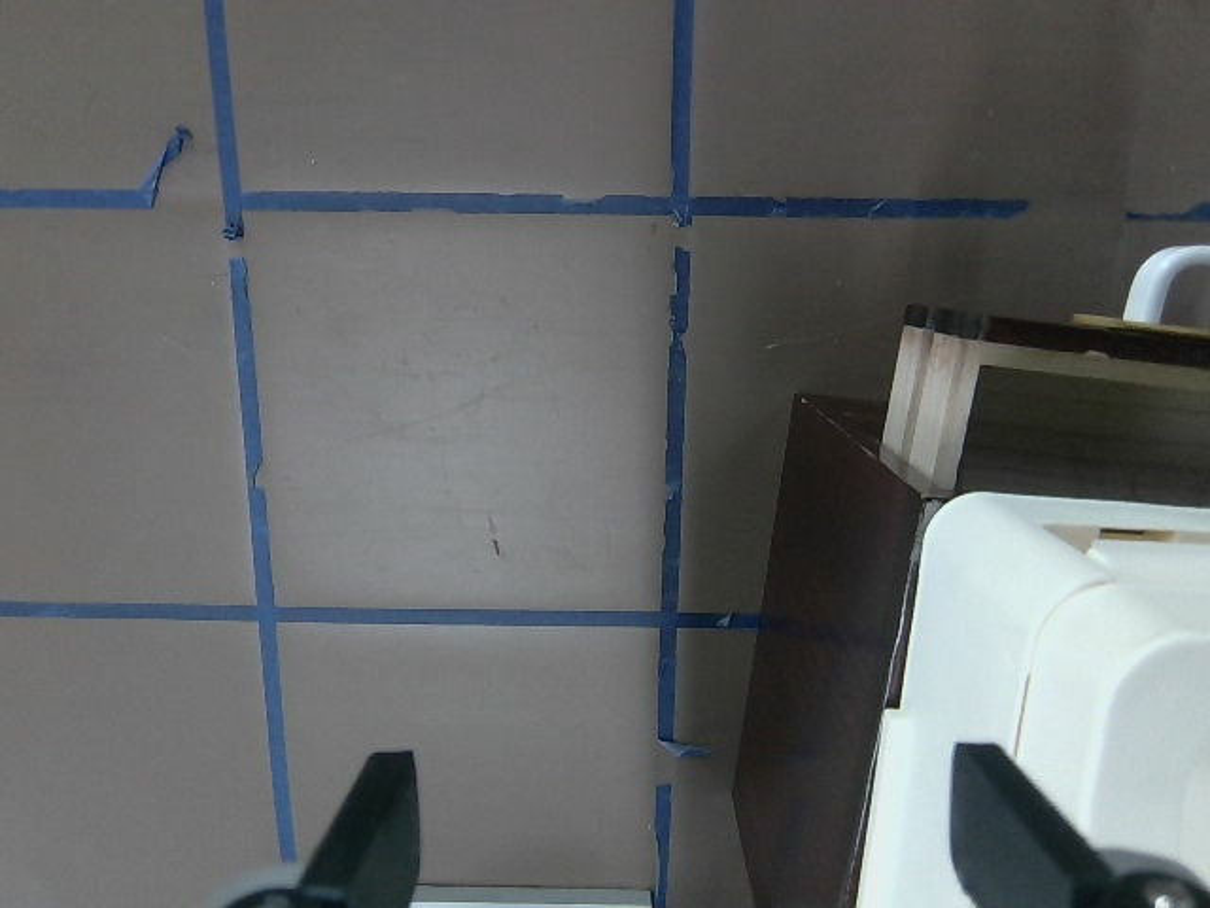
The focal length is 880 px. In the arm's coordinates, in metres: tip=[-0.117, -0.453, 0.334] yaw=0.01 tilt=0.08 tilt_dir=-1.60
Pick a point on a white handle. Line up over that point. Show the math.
White handle: at (1148, 292)
Going straight down, the gripper lands at: (638, 441)
Offset right in the image ~ 0.249 m
Offset up in the image ~ 0.078 m
Image right, in the arm's axes = (cos(yaw), sin(yaw)) = (cos(0.01), sin(0.01)) = (1.000, 0.010)
Image up, in the arm's axes = (-sin(yaw), cos(yaw)) = (-0.010, 1.000)
Move = offset right * image right + offset up * image up = 0.249 * (1.000, 0.010) + 0.078 * (-0.010, 1.000) = (0.248, 0.080) m
Goal = tip + move = (-0.117, -0.453) + (0.248, 0.080) = (0.131, -0.373) m
Distance to move = sqrt(0.248**2 + 0.080**2) = 0.261 m
Lined up already (within 0.02 m)? 0.261 >= 0.02, so no
